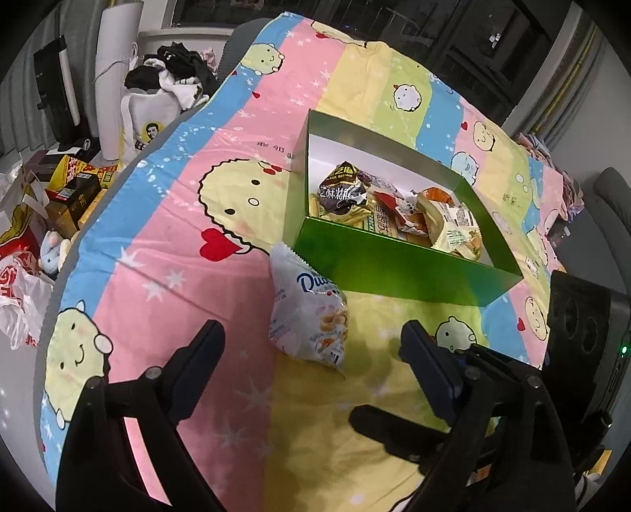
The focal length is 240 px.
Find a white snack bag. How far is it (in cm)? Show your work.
Pixel: (308, 311)
Opposite edges: (273, 305), (347, 305)
Size in the image = 347 - 273 = 74 px
Physical size ≈ 4.4 cm
Depth = focal length × physical size / size in the image = 240 × 4.4 / 74 = 14.3 cm
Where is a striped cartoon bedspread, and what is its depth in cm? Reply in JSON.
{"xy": [166, 284], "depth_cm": 13.7}
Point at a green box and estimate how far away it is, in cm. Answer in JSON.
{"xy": [398, 272], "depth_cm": 18.2}
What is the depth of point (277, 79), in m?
0.372
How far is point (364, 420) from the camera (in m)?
0.093
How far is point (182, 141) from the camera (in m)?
0.225
